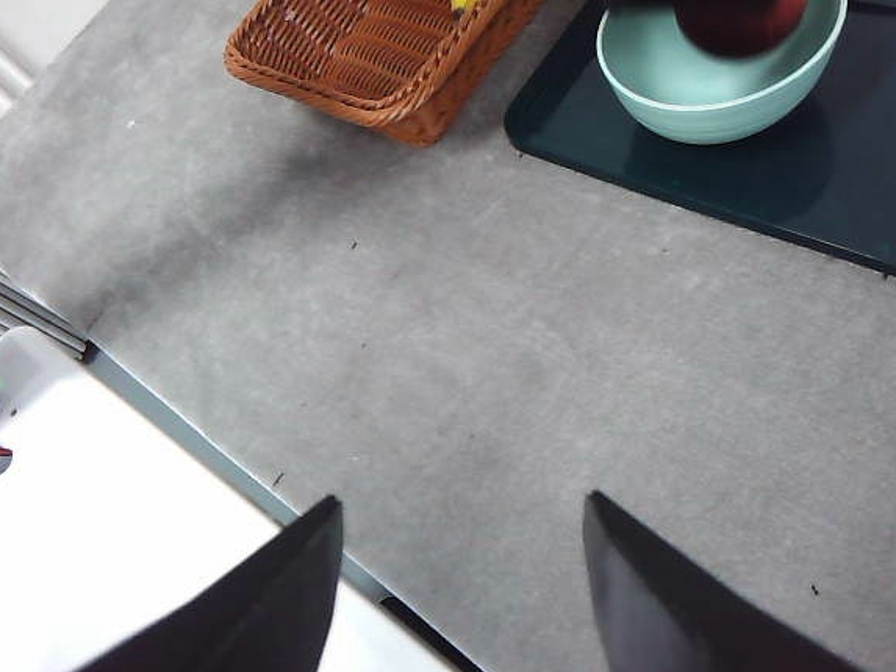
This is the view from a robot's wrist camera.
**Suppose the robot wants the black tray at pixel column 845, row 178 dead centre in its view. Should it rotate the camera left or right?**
right

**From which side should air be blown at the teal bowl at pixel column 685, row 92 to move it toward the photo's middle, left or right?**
right

